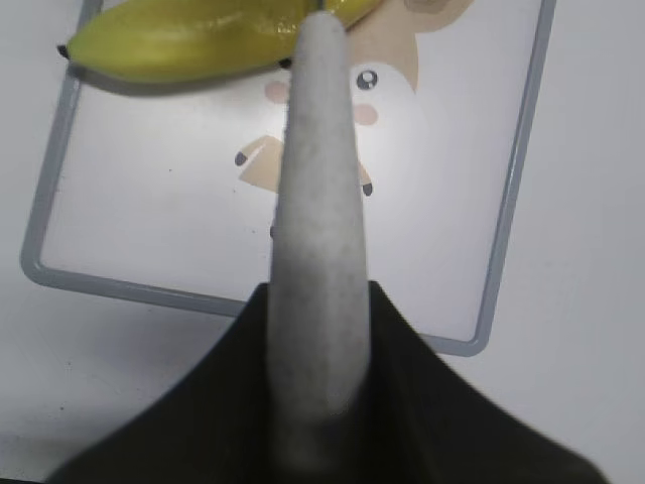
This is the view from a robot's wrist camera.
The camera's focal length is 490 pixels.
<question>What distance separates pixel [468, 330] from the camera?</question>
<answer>~0.254m</answer>
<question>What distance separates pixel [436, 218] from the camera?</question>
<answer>~0.250m</answer>
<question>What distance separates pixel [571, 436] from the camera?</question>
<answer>~0.269m</answer>
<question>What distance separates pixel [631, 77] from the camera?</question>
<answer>~0.268m</answer>
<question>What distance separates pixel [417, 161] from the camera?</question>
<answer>~0.248m</answer>
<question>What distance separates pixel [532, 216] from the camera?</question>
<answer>~0.262m</answer>
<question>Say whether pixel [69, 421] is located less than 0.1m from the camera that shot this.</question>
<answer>no</answer>
